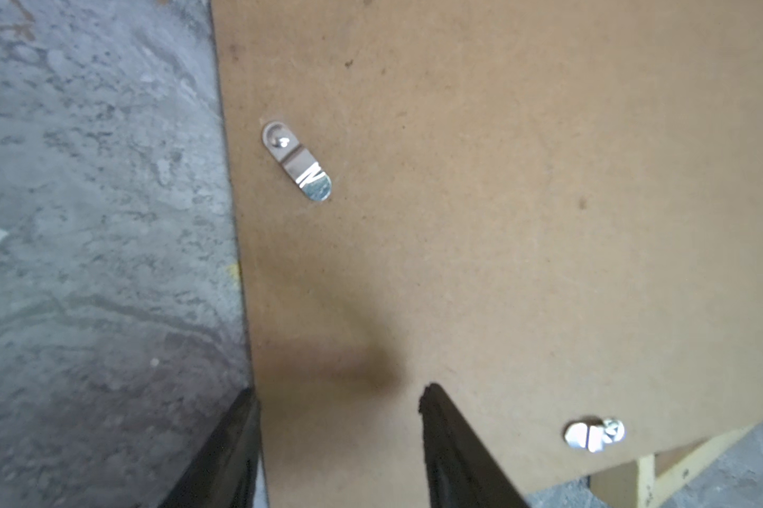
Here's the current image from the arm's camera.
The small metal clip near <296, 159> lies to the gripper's left.
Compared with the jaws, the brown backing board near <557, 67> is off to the right.
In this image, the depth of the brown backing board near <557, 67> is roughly 10.9 centimetres.
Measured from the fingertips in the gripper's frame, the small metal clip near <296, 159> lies 1.1 centimetres left, 5.5 centimetres up and 2.9 centimetres forward.
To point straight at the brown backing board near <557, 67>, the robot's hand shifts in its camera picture up.
